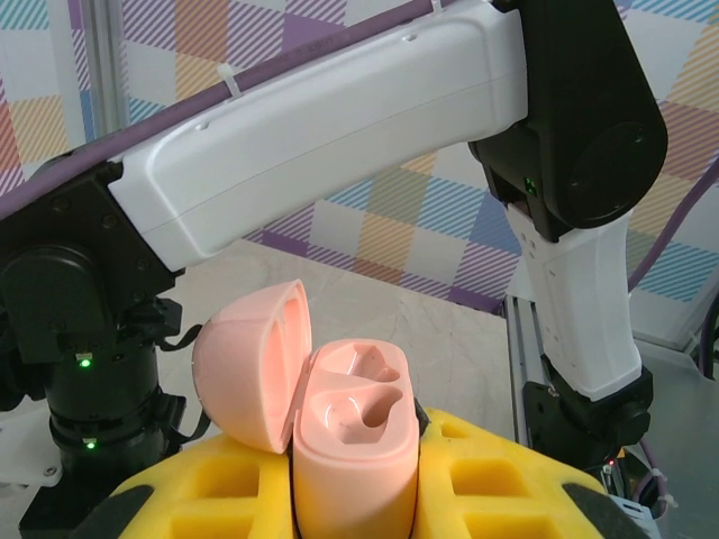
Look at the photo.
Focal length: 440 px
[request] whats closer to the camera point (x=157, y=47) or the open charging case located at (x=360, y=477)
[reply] the open charging case located at (x=360, y=477)
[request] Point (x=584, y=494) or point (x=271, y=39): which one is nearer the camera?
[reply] point (x=584, y=494)
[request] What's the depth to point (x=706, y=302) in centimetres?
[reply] roughly 67.1 centimetres
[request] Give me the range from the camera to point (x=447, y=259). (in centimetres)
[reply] roughly 74.4 centimetres
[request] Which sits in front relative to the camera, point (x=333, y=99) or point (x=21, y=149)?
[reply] point (x=333, y=99)
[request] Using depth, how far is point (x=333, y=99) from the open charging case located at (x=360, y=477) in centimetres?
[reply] roughly 15.5 centimetres
